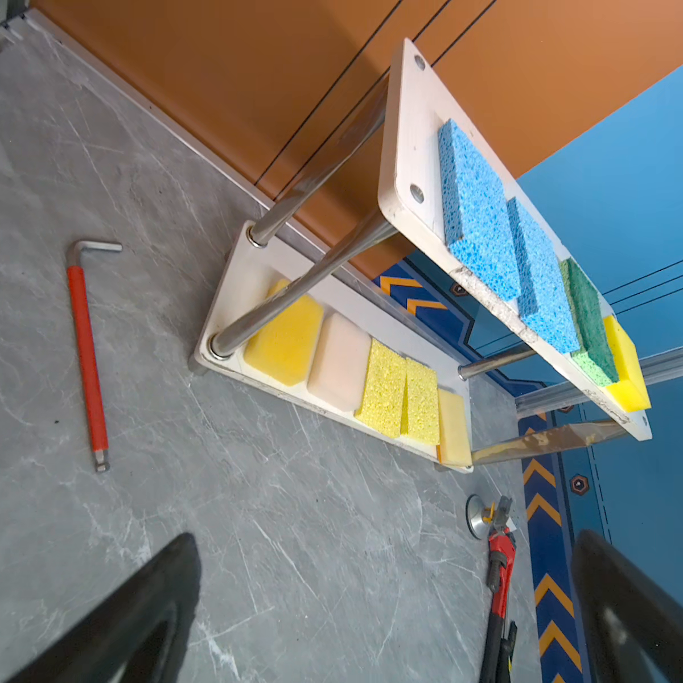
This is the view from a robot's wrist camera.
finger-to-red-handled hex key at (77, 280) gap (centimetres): 45
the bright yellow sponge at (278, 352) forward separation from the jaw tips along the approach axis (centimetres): 33
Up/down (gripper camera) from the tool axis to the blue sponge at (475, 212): up
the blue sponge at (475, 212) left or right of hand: right
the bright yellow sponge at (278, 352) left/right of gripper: left
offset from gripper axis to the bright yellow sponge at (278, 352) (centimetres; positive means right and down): -12, 13
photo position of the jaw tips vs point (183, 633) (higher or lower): higher
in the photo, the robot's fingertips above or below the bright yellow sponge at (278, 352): below
